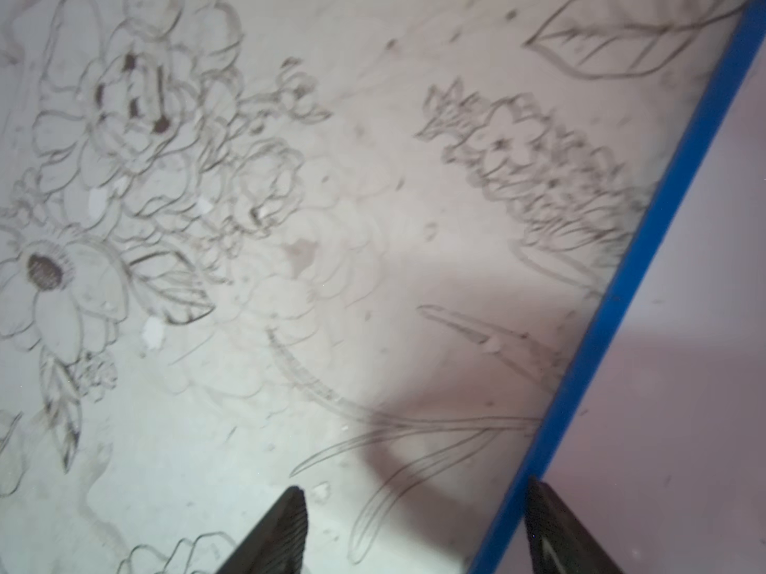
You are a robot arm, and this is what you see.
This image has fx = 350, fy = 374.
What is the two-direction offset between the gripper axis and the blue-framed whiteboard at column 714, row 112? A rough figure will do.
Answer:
It's 7cm right and 9cm up.
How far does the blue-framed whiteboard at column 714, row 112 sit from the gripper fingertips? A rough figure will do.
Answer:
Close to 12cm.
